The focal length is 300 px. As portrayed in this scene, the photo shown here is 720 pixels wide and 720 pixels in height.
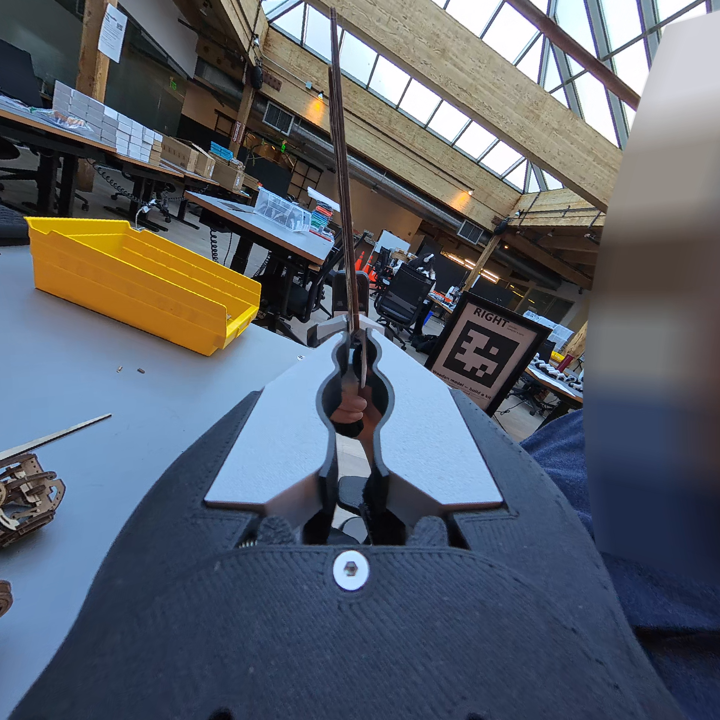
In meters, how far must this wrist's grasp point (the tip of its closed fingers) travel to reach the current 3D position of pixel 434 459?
0.090

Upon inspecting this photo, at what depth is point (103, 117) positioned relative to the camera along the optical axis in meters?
2.362

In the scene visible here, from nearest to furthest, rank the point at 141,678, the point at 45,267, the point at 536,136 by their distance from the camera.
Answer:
the point at 141,678, the point at 45,267, the point at 536,136

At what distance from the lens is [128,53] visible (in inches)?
188.74

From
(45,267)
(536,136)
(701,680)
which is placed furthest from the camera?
(536,136)

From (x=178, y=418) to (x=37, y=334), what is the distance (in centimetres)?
21.2

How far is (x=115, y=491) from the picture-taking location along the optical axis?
0.884ft

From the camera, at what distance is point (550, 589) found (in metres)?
0.051

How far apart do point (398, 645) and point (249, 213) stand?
2410 mm

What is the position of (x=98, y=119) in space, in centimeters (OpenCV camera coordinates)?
(-204.1, -188.2, 236.0)

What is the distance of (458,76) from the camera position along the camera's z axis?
3534 millimetres

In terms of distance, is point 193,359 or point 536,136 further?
point 536,136

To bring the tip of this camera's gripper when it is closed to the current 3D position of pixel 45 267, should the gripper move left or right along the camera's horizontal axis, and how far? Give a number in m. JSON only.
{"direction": "left", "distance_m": 0.458}

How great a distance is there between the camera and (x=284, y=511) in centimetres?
6.6

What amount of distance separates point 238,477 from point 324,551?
0.094ft

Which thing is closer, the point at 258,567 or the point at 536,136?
the point at 258,567

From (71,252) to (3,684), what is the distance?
1.563 feet

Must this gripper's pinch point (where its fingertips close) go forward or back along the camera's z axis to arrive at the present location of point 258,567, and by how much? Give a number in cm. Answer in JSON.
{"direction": "back", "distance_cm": 10.2}

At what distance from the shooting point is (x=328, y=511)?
1.156 ft

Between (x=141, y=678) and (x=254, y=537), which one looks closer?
(x=141, y=678)

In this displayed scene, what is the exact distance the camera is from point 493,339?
32.87 inches

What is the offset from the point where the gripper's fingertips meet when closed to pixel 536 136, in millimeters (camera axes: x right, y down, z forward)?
(2237, -2821, 3677)

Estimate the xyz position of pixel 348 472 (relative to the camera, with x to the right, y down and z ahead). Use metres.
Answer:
(-0.026, 0.247, 0.663)

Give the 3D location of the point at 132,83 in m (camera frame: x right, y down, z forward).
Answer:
(-3.759, -4.571, 4.993)

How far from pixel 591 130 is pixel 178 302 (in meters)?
5.448

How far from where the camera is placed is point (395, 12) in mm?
3273

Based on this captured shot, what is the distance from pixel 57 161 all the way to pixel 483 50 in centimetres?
439.4
